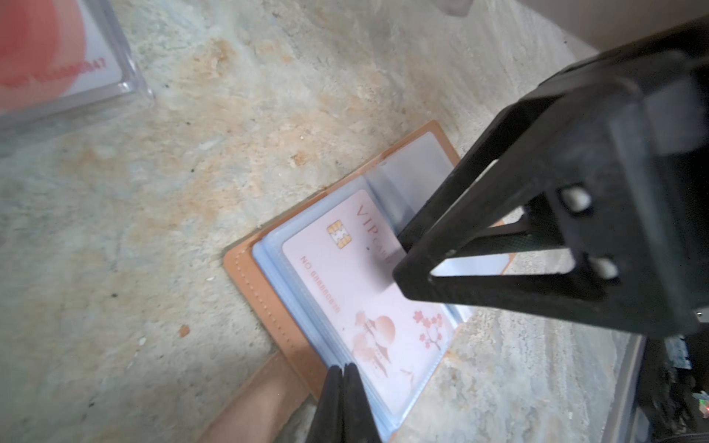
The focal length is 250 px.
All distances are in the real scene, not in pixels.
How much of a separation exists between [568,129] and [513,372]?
14.7cm

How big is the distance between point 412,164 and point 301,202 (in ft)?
0.255

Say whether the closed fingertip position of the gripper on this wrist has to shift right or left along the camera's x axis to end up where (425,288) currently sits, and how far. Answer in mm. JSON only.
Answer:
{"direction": "right", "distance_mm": 36}

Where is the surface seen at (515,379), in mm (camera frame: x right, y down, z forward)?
(107, 86, 154)

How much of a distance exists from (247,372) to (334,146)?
0.107 meters

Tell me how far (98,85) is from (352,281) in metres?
0.120

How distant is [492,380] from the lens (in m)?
0.145

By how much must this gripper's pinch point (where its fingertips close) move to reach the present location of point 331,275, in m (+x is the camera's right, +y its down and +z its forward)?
(-0.006, -0.032, 0.016)

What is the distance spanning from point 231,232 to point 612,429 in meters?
0.296

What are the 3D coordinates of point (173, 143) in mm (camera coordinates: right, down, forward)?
(-69, -34, 100)

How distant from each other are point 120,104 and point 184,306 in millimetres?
76

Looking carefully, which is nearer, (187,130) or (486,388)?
(187,130)

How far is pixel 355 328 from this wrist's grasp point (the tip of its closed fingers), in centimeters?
1.9

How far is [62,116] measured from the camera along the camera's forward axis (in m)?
0.084

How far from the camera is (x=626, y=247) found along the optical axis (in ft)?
0.227

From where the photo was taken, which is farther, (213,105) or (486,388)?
(486,388)

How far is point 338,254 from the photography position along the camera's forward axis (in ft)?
0.380

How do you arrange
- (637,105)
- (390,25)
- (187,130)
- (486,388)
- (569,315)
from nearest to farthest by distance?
1. (637,105)
2. (569,315)
3. (187,130)
4. (486,388)
5. (390,25)

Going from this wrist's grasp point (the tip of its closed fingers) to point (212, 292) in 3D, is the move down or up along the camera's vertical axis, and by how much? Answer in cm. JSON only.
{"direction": "up", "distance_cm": 2.9}

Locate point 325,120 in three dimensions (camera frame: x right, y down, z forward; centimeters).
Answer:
(-1.0, -5.8, 13.8)

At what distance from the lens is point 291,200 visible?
117 mm

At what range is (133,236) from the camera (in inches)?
3.41

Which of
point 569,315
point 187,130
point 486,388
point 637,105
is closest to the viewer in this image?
point 637,105

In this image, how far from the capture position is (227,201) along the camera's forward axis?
0.341ft

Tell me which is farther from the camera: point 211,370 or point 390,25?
point 390,25

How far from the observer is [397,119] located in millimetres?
166

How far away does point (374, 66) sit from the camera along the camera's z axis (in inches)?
6.64
